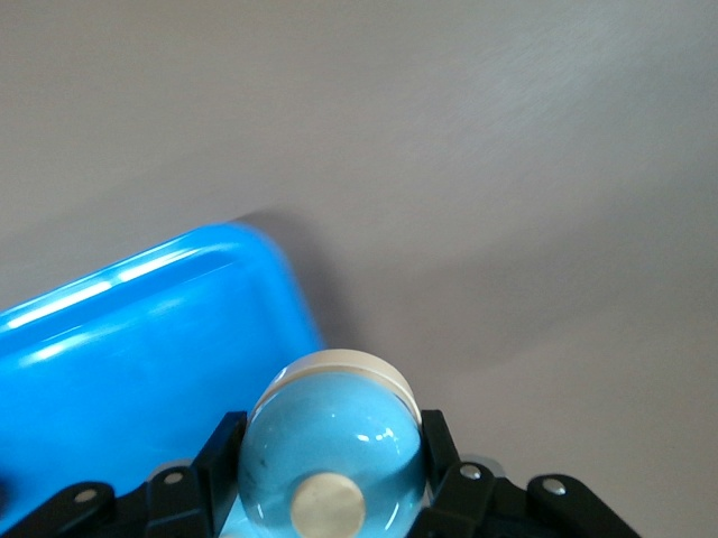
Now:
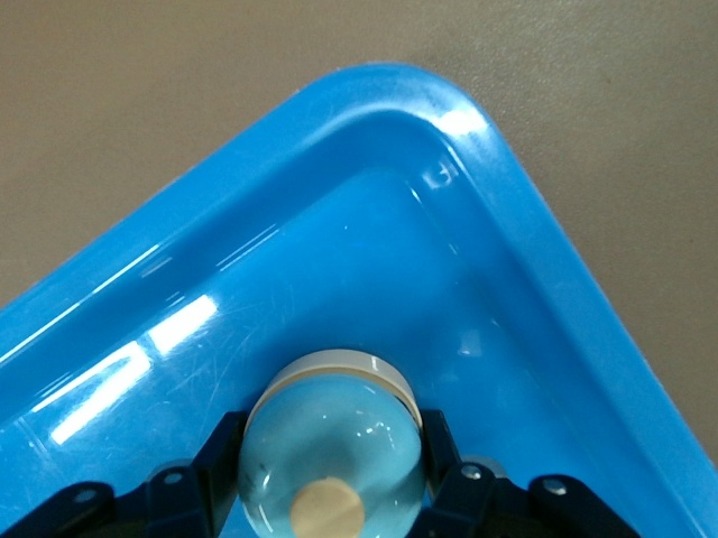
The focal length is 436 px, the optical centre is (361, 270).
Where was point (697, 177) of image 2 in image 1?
[412, 306]
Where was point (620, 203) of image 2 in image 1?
[368, 311]
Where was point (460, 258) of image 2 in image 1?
[271, 322]
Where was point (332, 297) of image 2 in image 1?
[198, 327]
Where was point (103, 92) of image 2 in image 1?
[92, 186]
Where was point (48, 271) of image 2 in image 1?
[44, 277]
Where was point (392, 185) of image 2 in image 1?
[240, 274]
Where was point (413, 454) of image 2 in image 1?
moved
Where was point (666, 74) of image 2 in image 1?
[405, 247]
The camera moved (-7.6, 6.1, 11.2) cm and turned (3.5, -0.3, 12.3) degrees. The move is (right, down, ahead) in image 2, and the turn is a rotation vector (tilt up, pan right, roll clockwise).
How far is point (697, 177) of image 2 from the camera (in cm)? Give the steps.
Match in image 1: (412, 306)
Lens distortion: small
With the camera's turn undone = (412, 306) rotated by (-3.5, 0.3, -12.3) degrees = (424, 321)
Parallax in x = 424 - 697 = -273 px
Pixels from centre = 424 - 361 = 63 px
Depth = (focal length * move right - pixels from centre * move ahead) / parallax = (436 * (-7.6) - 63 * 11.2) / (-273) = (-3313.6 - 705.6) / (-273) = -4019.2 / (-273) = 14.7 cm
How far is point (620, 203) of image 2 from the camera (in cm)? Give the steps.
Match in image 1: (368, 311)
Lens distortion: small
With the camera's turn undone = (368, 311) rotated by (-3.5, 0.3, -12.3) degrees = (382, 335)
Parallax in x = 382 - 620 = -238 px
Pixels from centre = 382 - 361 = 21 px
Depth = (focal length * move right - pixels from centre * move ahead) / parallax = (436 * (-7.6) - 21 * 11.2) / (-238) = (-3313.6 - 235.2) / (-238) = -3548.8 / (-238) = 14.9 cm
